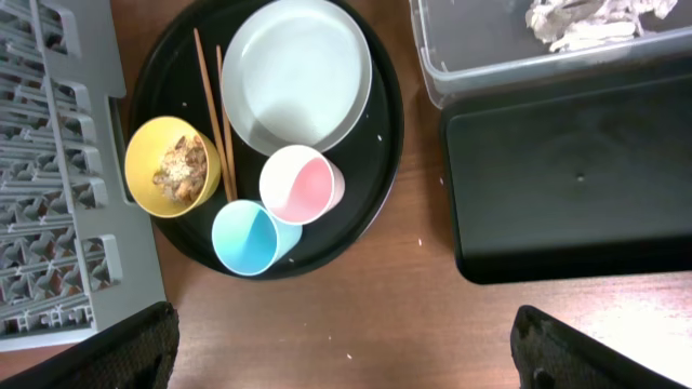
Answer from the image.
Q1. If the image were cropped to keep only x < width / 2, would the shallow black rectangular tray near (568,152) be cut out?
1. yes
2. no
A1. 1.

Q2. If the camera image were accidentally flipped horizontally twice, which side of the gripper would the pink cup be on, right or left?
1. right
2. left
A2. 2.

